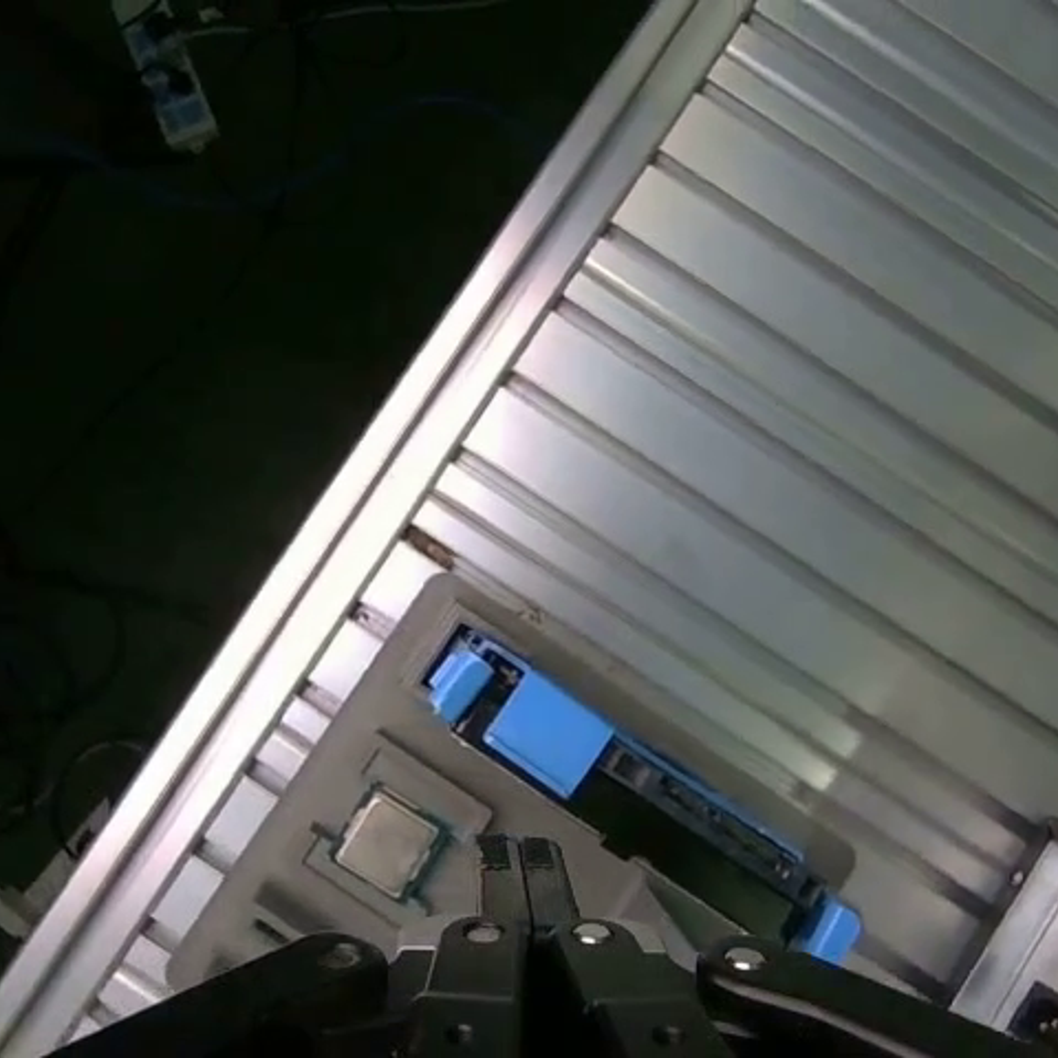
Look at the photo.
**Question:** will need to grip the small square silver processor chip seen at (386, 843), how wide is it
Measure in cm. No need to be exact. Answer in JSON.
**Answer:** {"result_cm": 3}

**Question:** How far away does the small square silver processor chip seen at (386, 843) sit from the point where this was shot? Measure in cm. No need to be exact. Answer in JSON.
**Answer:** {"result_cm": 35}

